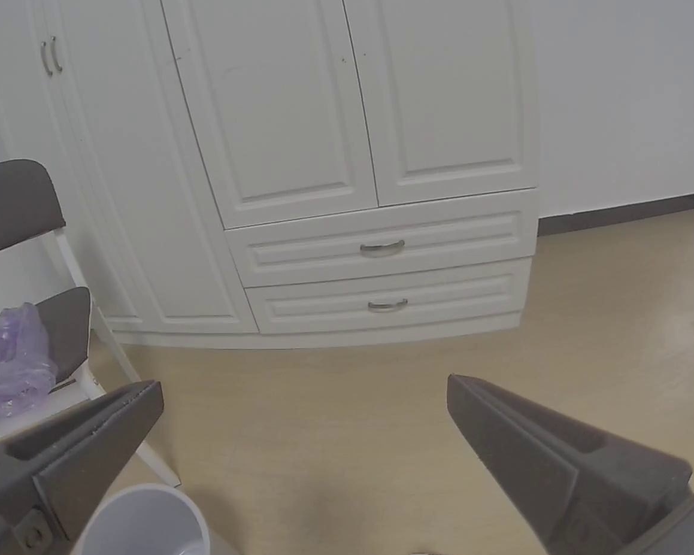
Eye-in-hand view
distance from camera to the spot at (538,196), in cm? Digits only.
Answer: 68.0
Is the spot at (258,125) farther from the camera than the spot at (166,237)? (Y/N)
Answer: N
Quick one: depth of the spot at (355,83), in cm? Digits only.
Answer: 56.8
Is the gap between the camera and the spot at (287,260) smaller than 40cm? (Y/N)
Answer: N
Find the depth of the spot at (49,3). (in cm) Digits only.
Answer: 38.7
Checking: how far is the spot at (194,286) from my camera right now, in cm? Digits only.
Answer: 87.2
